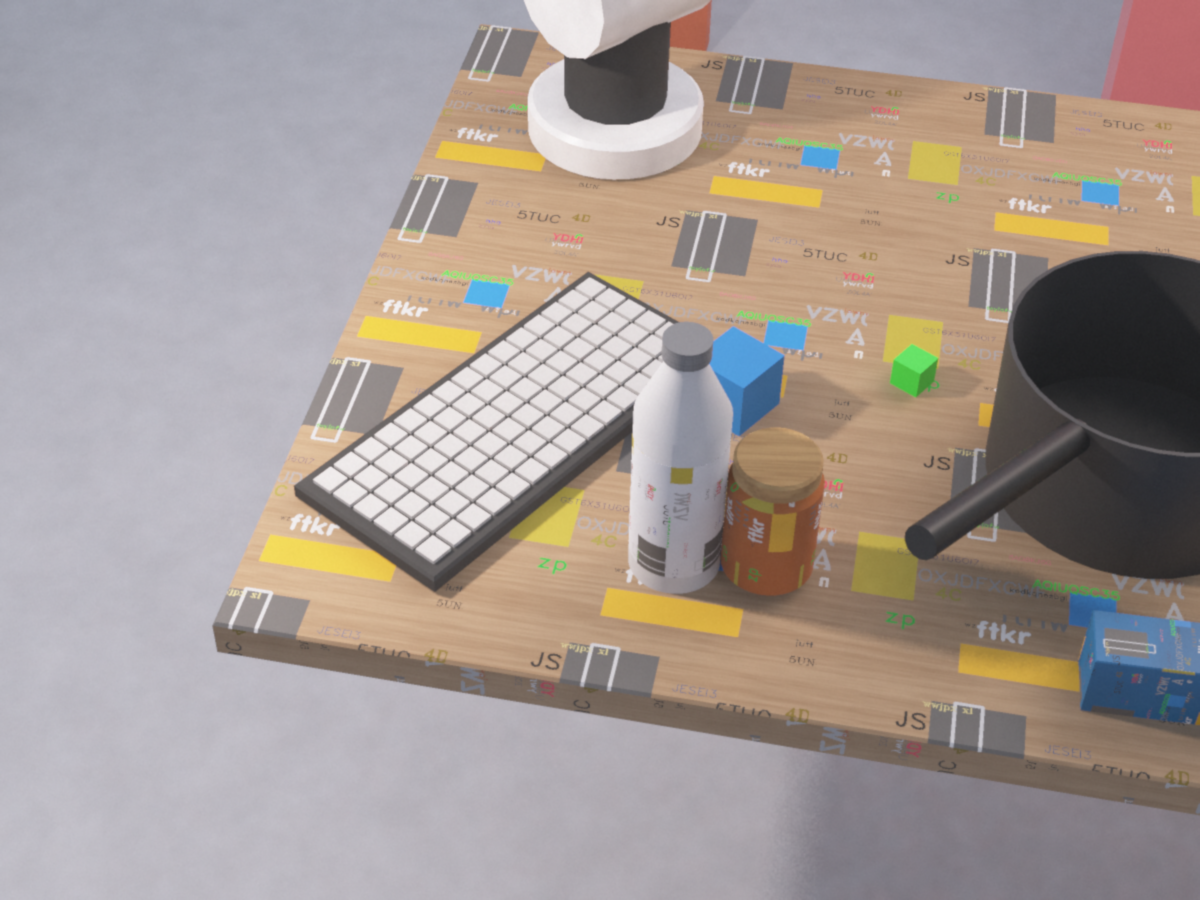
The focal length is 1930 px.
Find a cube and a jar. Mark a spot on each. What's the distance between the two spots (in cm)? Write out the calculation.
Cube: pixel (913, 370), depth ≈ 136.1 cm
Jar: pixel (772, 511), depth ≈ 117.9 cm
Gap across the image ≈ 14.9 cm
Depth gap = 136.1 - 117.9 = 18.2 cm
Straight-line distance = √(gap across the image² + depth gap²) = √(14.9² + 18.2²) = 23.5 cm
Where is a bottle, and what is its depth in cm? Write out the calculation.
Position in the image: (679, 466)
Opposite edges: (632, 454), (728, 461)
Apparent span = √((728 - 632)² + (461 - 454)²) = 96 px
True span ≈ 5.8 cm
Distance from the camera = focal length · true span / apparent span = 1930 · 5.8 / 96 = 116.6 cm
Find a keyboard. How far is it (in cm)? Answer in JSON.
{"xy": [495, 433], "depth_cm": 132.0}
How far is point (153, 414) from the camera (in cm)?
226.9
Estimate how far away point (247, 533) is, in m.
2.136
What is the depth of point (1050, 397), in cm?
137.1
